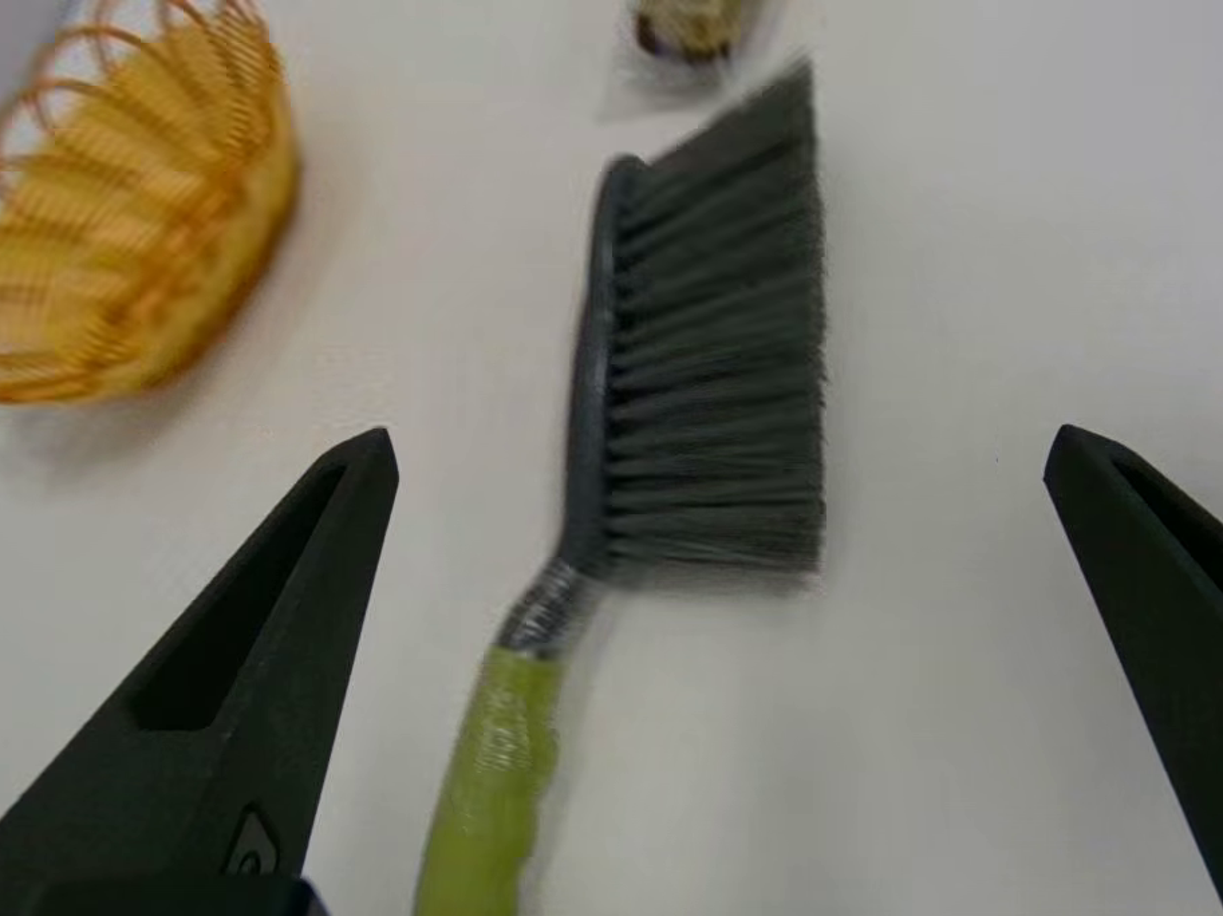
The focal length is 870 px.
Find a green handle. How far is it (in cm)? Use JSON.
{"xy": [502, 754], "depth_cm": 23.4}
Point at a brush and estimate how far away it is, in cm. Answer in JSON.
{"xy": [693, 433], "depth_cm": 23.6}
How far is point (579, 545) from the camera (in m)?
0.242
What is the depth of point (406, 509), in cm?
29.1
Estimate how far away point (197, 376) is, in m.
0.334
